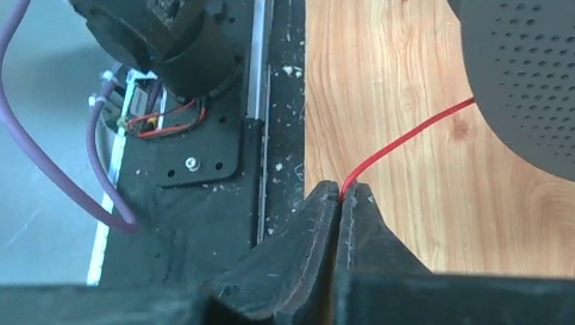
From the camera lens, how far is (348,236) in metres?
0.099

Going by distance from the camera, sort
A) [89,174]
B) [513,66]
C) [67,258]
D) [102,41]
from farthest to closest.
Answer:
[89,174], [67,258], [102,41], [513,66]

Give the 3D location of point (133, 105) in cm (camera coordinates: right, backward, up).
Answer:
(-12.9, -45.7, 5.0)

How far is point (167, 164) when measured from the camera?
41.4 cm

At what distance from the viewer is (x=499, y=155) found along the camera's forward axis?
32.8 centimetres

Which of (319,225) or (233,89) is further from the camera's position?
(233,89)

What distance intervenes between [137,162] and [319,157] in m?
0.152

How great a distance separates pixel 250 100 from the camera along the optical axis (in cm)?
42.2

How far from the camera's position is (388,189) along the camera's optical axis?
348mm

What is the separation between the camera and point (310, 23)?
1.428ft

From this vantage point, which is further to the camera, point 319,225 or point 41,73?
point 41,73

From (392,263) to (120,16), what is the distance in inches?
10.86

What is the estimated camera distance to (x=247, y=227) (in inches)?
14.75

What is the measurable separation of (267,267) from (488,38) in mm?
88

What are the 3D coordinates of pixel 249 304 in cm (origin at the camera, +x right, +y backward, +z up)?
(-0.5, -6.7, -1.8)

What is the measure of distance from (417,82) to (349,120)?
59 millimetres

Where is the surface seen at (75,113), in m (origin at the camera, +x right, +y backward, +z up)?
(-0.186, -0.481, 0.044)

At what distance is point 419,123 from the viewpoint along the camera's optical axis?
35.9 cm

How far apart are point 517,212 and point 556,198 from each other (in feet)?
0.085

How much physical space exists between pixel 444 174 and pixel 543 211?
67 millimetres

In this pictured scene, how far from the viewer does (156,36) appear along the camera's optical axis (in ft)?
1.060

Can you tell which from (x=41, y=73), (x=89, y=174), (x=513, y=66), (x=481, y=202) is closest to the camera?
(x=513, y=66)

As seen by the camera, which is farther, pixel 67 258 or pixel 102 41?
pixel 67 258
